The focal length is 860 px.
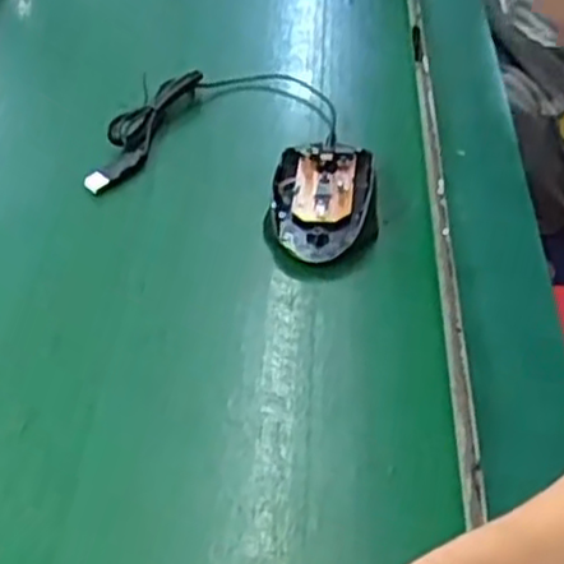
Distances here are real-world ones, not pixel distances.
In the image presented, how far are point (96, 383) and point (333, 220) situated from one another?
0.178 m

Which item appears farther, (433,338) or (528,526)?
(433,338)

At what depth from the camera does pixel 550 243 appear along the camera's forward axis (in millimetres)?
1047

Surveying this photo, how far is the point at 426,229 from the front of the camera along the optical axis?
0.543 metres

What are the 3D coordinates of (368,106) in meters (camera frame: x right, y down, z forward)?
(0.060, -0.124, 0.635)

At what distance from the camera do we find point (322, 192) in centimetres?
54.2

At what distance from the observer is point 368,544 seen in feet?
1.177

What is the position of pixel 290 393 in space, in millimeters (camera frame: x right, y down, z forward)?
(4, 56, 430)

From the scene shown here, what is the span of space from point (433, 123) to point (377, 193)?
90 mm

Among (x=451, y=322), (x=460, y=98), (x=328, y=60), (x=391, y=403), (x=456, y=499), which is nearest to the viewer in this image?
(x=456, y=499)

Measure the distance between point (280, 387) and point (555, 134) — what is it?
62.9 cm

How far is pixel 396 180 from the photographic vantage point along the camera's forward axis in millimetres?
576

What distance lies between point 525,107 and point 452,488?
0.666 meters

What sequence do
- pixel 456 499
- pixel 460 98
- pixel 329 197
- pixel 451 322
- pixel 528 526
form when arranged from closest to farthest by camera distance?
pixel 528 526
pixel 456 499
pixel 451 322
pixel 329 197
pixel 460 98

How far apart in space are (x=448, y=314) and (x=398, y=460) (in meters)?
0.112

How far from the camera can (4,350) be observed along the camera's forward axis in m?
0.462

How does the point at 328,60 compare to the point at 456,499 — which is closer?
the point at 456,499

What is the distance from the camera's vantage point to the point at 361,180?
56.7 centimetres

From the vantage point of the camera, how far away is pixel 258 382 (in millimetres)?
436

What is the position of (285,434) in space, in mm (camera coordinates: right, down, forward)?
(2, 74, 409)

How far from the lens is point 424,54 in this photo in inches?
26.82

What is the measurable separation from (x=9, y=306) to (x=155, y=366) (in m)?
0.101
